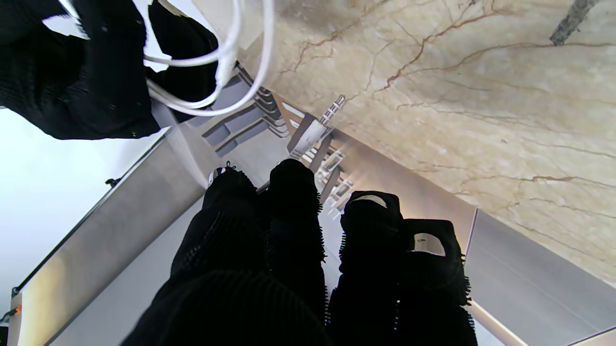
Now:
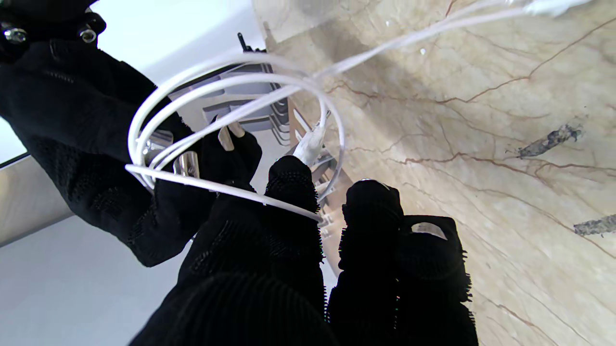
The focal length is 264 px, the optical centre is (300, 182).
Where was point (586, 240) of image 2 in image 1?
[568, 46]
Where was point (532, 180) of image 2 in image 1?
[494, 19]
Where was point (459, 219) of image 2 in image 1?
[458, 110]
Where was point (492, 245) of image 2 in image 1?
[496, 115]
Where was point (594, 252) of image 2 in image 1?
[581, 53]
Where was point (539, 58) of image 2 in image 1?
out of view
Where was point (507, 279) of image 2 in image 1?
[526, 144]
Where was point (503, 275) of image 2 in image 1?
[520, 141]
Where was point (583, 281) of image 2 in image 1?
[588, 93]
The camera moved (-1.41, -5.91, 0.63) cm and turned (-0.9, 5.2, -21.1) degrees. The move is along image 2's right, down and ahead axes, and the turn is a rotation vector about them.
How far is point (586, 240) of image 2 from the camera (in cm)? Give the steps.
Same point in image 1: (568, 46)
Lens distortion: too large to triangulate
Depth ≈ 15.9 cm
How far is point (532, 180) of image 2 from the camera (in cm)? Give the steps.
Same point in image 1: (494, 19)
Lens distortion: small
Corrected for the turn = (494, 19) rotated by (0.9, -5.2, 21.1) degrees = (503, 97)
Shift in y = 97 - 180 = -83 px
Pixels from centre = 97 - 182 = -85 px
Depth = (focal length · move down - pixels from centre · move ahead) / shift = (264 · (-5.91) - (-85) · 0.63) / (-83) = (-1560.24 - (-53.55)) / (-83) = -1506.69 / (-83) = 18.2 cm
